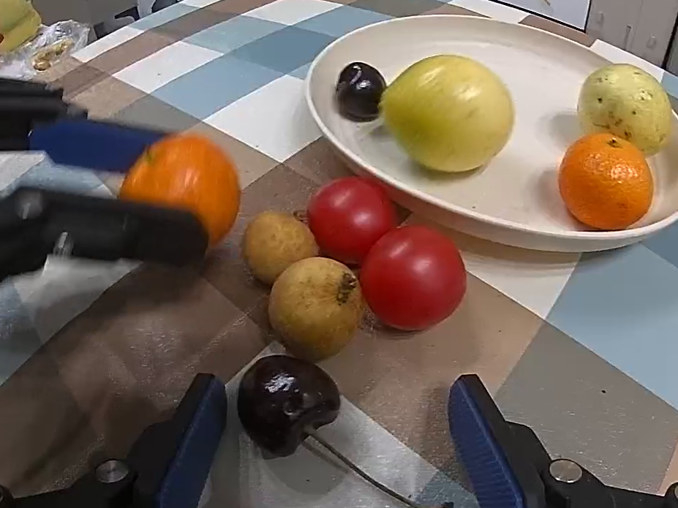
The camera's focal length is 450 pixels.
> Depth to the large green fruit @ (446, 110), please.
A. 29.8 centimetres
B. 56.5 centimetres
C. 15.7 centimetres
C. 15.7 centimetres
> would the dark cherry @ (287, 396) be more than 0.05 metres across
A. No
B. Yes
A. No
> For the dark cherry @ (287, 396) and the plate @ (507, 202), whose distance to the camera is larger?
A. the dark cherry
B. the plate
B. the plate
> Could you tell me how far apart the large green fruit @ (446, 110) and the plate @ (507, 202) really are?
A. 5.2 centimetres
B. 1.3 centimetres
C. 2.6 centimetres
A. 5.2 centimetres
